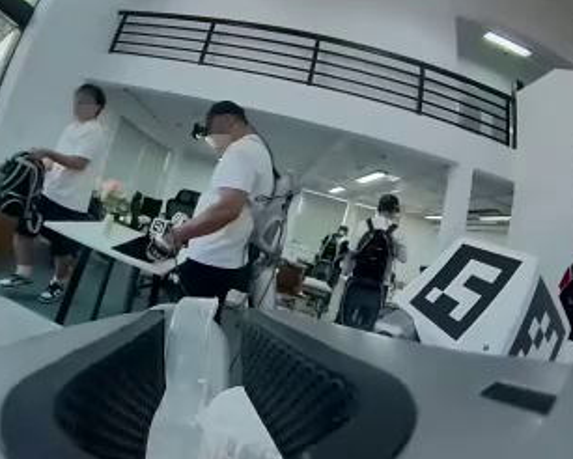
> How far is the point at x=142, y=64 from where the picture was taken in meters?
The range from the camera to the point at x=142, y=64 is 3.02m.
> Next, the distance between the point at x=195, y=43 and the point at x=267, y=21. (Unit: meters)
The real-world distance between the point at x=195, y=43 and the point at x=267, y=21 is approximately 1.07m.
> Which one is less deep in the scene, the point at x=40, y=17 or the point at x=195, y=43?
Measured from the camera, the closer of the point at x=40, y=17 and the point at x=195, y=43 is the point at x=40, y=17.
> If you measured from the camera, would the point at x=267, y=21 or the point at x=305, y=206 be closer?
Weighing the point at x=267, y=21 against the point at x=305, y=206 for camera distance, the nearer is the point at x=267, y=21.
> does the camera sit more than 8m from the point at x=456, y=222
No.
> How far off is the point at x=27, y=306 from whoever took this picture in meters?
The range from the camera to the point at x=27, y=306 is 1.44m.
